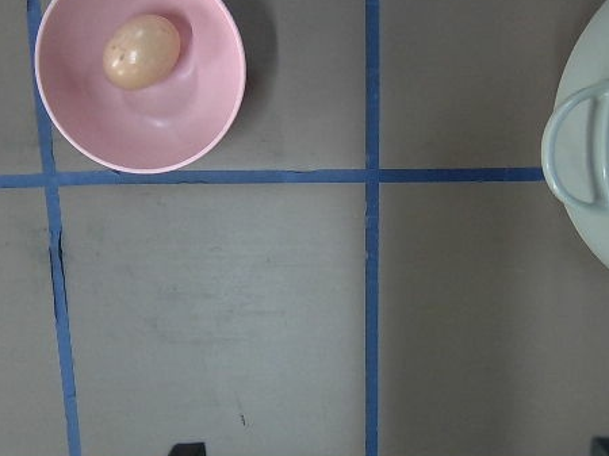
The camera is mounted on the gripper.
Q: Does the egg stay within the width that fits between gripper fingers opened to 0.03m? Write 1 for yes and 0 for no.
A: 0
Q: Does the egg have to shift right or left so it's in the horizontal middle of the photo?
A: Right
